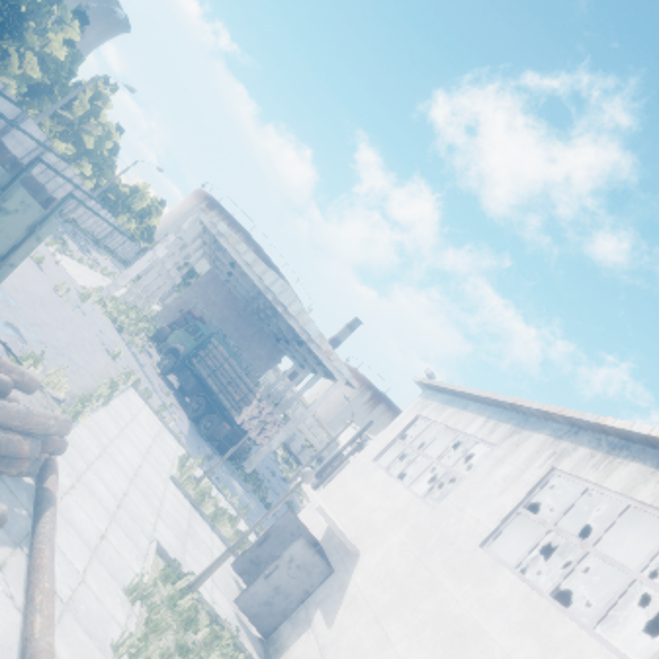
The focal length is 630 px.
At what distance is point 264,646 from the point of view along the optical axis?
15.9m

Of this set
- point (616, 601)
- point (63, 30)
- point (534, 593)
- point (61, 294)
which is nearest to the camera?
point (616, 601)

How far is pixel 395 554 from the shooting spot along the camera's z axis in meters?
14.8

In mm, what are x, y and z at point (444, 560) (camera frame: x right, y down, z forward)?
(2153, 4273, 13263)

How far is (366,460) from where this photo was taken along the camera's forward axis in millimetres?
20985

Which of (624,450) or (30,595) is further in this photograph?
(624,450)

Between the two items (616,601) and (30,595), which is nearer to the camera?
(30,595)

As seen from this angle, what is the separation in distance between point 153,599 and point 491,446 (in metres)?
8.18

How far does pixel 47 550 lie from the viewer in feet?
28.0

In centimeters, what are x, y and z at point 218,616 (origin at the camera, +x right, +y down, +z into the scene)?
(-237, 572, 1400)

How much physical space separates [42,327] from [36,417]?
33.7 ft

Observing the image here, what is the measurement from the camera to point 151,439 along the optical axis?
2140cm

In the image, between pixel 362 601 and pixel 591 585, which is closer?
pixel 362 601

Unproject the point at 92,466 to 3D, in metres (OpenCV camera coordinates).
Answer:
(-5.13, 2.80, 13.81)

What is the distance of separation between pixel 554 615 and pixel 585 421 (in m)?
3.90

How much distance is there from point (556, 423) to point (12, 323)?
524 inches

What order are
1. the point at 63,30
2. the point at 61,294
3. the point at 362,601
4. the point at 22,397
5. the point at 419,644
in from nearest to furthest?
1. the point at 419,644
2. the point at 22,397
3. the point at 362,601
4. the point at 63,30
5. the point at 61,294

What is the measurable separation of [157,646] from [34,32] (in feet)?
70.2

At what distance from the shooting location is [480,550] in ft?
41.6

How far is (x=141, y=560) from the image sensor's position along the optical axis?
41.3ft

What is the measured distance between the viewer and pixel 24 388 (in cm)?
1110

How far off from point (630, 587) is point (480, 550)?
133 inches

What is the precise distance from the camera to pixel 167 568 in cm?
1267
